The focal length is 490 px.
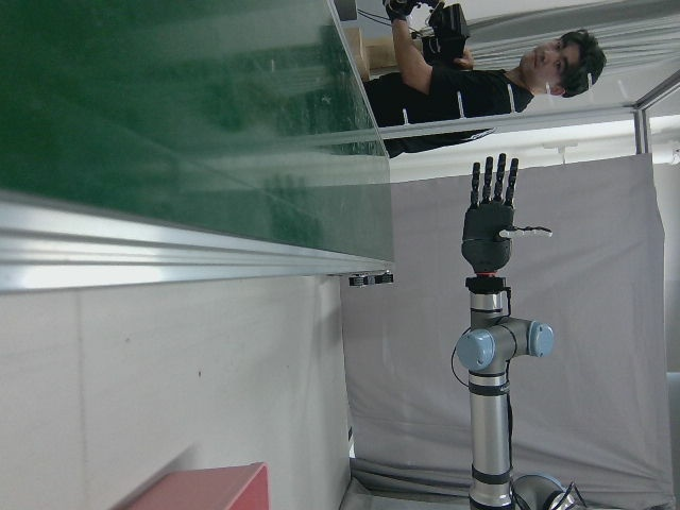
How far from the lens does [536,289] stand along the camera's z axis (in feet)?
4.820

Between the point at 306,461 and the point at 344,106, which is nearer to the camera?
the point at 344,106

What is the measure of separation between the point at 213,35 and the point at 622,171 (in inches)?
59.21

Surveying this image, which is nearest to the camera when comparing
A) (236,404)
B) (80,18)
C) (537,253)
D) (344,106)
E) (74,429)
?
(80,18)

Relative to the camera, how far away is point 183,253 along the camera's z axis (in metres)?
0.170

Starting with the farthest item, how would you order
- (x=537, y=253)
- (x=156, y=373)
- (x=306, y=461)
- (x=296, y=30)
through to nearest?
(x=537, y=253) → (x=306, y=461) → (x=156, y=373) → (x=296, y=30)

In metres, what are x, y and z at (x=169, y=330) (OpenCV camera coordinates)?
(-0.192, 0.085, 0.547)

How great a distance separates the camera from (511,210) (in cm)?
112.2

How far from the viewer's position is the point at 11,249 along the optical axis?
0.335 ft

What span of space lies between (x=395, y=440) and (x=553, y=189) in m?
0.916

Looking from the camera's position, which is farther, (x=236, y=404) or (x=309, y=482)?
(x=309, y=482)

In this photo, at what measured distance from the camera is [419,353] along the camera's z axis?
1.532 m

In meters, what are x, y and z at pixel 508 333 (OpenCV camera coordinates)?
(0.357, 0.168, 1.051)

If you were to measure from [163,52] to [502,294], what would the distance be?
1.066 m

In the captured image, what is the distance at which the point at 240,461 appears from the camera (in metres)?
0.717

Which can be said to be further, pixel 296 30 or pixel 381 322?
pixel 381 322

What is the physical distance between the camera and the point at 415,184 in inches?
60.93

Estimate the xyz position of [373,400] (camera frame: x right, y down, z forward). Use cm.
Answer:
(10.1, 46.4, 156.8)

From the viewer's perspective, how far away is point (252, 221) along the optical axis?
0.237 metres

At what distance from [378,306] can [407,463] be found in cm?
50.9

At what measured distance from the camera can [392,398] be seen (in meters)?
1.553

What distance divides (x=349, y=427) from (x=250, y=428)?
88.3cm

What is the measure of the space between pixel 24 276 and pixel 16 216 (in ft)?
0.043
